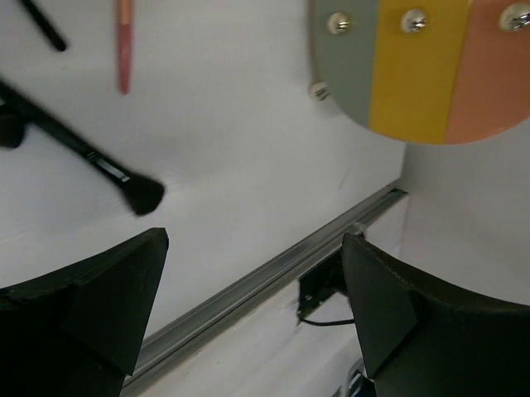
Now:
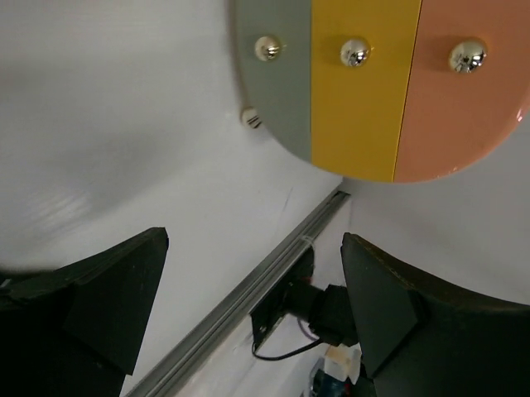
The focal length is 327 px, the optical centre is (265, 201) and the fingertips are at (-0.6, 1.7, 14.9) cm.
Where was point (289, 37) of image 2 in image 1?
[358, 12]
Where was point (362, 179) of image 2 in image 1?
[415, 142]
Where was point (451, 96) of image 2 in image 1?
[500, 55]
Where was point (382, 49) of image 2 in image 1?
[439, 15]
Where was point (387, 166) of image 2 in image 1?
[439, 128]
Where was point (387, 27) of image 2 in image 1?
out of view
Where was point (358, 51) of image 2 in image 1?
[417, 19]
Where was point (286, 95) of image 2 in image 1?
[352, 65]
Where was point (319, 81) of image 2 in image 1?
[381, 49]
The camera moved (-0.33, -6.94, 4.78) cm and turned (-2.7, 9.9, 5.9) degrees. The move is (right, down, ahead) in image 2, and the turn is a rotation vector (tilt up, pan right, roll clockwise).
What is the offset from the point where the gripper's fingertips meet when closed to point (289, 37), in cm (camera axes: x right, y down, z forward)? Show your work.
Same point in image 1: (358, 12)
Lens distortion: small
Corrected for the turn = (358, 12) rotated by (2.7, -9.9, -5.9) degrees = (281, -9)
Shift in y = -9 - 37 = -46 px
Pixels from centre = -9 - 201 = -210 px
Depth = (focal length * move down - pixels from centre * move ahead) / shift = (327 * (-6.94) - (-210) * 4.78) / (-46) = (-2269.38 - (-1003.8)) / (-46) = -1265.58 / (-46) = 27.5 cm
Right of the camera: about 2.1 cm
Down from the camera: about -13.9 cm
Offset = (right, down, depth) - fingertips = (2.1, -13.9, 27.5) - (-0.6, 1.7, 14.9) = (2.7, -15.6, 12.6) cm
Between the fingers? no
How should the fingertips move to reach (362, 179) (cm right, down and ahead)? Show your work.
Same point in image 1: (415, 142)
Lens distortion: small
Corrected for the turn = (415, 142) rotated by (2.7, -9.9, -5.9) degrees = (345, 118)
Shift in y = 118 - 179 = -61 px
Pixels from centre = 118 - 201 = -83 px
Depth = (focal length * move down - pixels from centre * move ahead) / shift = (327 * (-6.94) - (-83) * 4.78) / (-61) = (-2269.38 - (-396.74)) / (-61) = -1872.64 / (-61) = 30.7 cm
Right of the camera = (x - centre x) * depth / focal length = (362 - 265) * 30.7 / 327 = 9.1 cm
Down from the camera = (y - centre y) * depth / focal length = (179 - 201) * 30.7 / 327 = -2.1 cm
Offset = (right, down, depth) - fingertips = (9.1, -2.1, 30.7) - (-0.6, 1.7, 14.9) = (9.7, -3.8, 15.8) cm
Between the fingers? no
